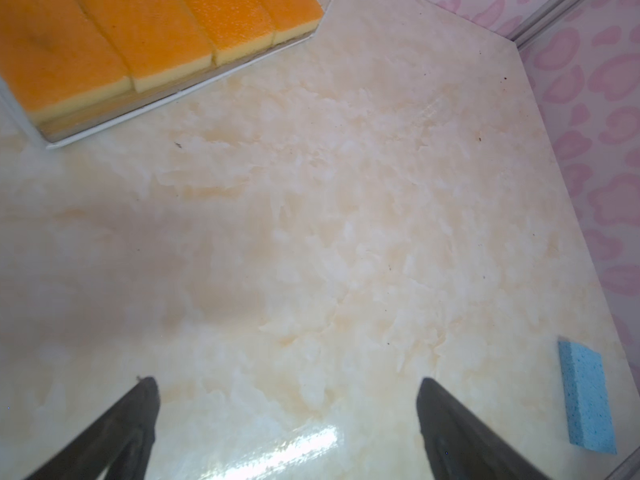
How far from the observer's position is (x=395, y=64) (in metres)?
0.400

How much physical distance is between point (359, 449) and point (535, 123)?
63.8cm

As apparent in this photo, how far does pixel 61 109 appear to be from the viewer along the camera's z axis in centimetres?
15.8

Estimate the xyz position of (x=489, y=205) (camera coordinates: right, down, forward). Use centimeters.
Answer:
(24.4, -4.7, 42.7)

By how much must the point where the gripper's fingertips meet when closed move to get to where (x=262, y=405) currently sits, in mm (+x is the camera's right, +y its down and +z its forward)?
(-32, 68, 109)

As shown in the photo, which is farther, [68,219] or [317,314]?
[317,314]

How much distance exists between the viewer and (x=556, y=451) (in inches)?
14.34

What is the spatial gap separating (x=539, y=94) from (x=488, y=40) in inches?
6.84

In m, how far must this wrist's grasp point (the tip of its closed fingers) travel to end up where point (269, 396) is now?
0.133

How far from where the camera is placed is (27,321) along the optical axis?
5.64 inches

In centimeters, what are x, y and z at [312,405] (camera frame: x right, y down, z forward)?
(-0.8, 12.8, 22.3)

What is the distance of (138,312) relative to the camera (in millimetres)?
174

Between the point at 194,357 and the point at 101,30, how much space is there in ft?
0.755

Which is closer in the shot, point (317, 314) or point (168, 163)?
point (168, 163)

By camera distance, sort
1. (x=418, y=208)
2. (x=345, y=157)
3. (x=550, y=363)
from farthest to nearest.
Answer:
1. (x=550, y=363)
2. (x=418, y=208)
3. (x=345, y=157)

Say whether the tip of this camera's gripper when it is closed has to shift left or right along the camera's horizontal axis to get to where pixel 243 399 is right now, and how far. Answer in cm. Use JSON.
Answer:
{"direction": "left", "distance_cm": 4.5}

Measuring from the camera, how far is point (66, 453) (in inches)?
2.22

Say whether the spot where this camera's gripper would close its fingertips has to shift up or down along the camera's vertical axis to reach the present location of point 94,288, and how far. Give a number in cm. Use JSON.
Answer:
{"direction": "up", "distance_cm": 2.0}

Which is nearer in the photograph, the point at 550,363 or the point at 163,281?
the point at 163,281

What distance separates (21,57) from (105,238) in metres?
0.115

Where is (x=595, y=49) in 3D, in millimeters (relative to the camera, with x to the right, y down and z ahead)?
(511, -335, 576)

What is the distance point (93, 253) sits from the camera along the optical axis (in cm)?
16.8

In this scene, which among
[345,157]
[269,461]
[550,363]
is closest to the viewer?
[269,461]

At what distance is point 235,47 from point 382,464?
368mm

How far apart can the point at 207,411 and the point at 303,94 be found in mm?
296

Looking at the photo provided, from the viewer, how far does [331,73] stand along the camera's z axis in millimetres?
330

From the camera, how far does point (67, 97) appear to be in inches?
6.15
